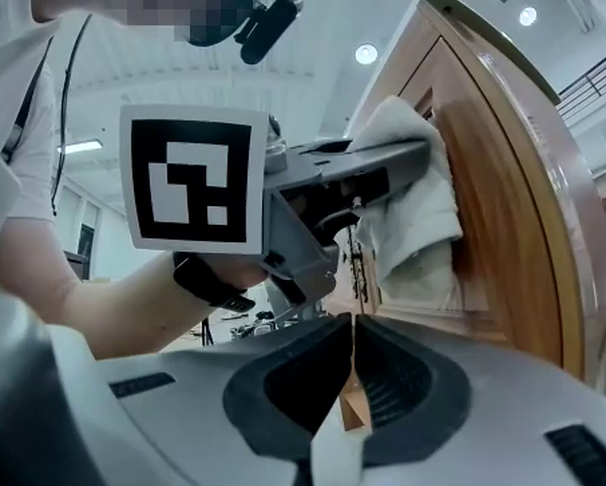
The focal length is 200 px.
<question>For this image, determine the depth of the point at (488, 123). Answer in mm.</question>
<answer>77 mm</answer>
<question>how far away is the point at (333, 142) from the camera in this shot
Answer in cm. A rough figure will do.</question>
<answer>15 cm</answer>
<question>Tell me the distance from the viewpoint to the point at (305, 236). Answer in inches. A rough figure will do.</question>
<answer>4 in</answer>
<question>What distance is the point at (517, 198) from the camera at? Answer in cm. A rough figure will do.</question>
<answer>7 cm</answer>
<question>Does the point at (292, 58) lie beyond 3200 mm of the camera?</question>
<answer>No</answer>
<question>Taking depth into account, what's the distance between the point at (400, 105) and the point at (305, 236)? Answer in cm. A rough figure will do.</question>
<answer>12 cm</answer>
